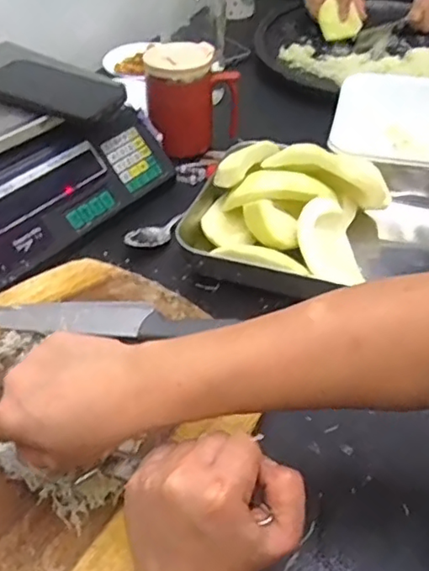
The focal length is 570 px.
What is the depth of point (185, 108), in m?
0.711
